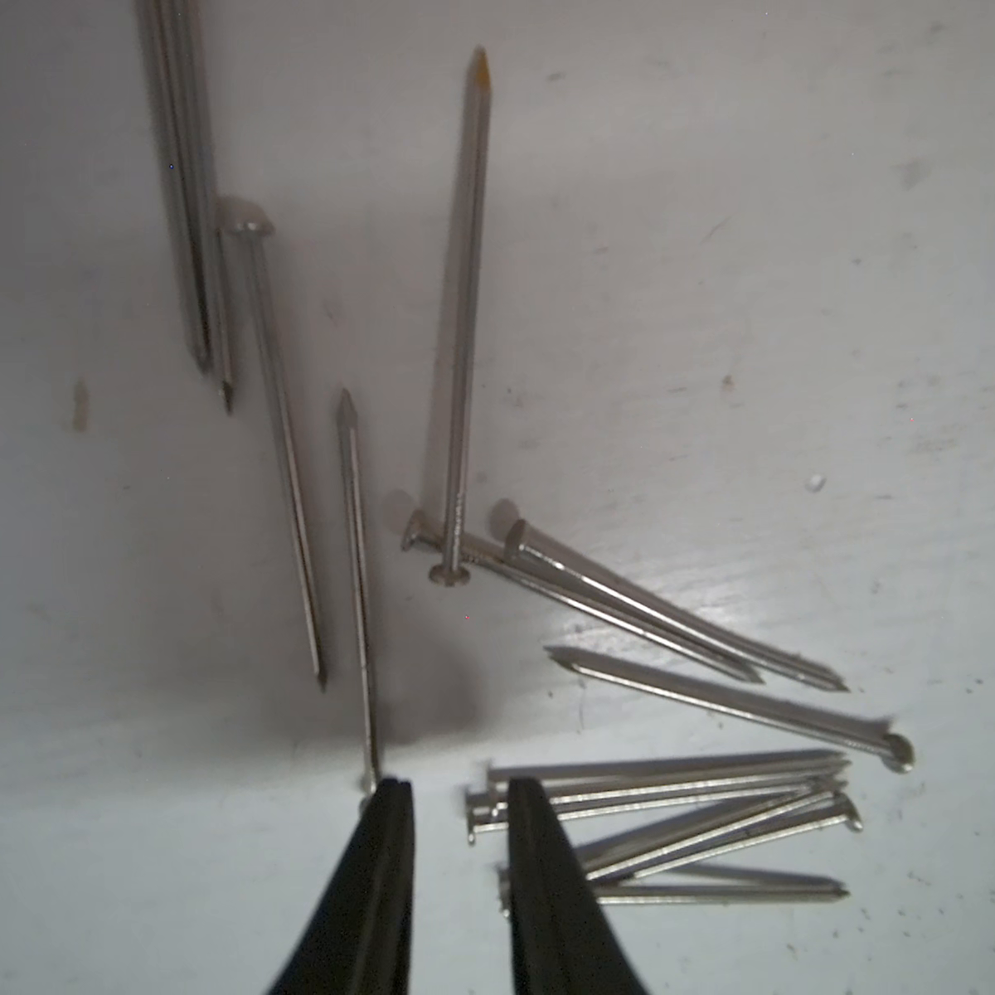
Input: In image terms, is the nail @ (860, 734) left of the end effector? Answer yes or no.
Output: no
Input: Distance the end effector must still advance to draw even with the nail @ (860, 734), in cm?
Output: approx. 1.8 centimeters
